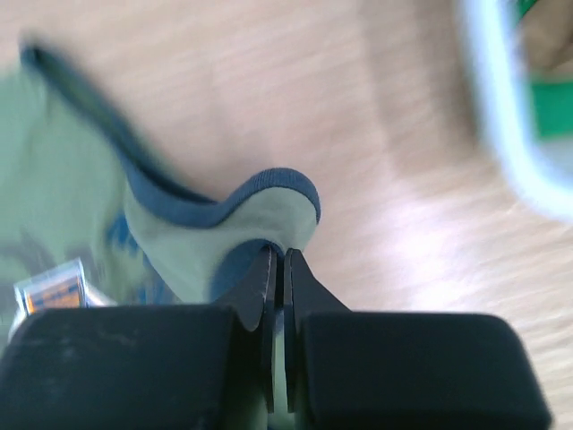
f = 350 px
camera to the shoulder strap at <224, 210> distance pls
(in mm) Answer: 186 millimeters
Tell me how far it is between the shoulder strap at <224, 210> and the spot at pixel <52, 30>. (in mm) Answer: 237 millimeters
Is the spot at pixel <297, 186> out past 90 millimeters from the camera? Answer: Yes
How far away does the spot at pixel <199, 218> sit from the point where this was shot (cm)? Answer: 21 centimeters
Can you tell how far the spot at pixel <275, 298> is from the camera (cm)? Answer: 9 centimeters
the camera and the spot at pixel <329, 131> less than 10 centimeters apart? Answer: No
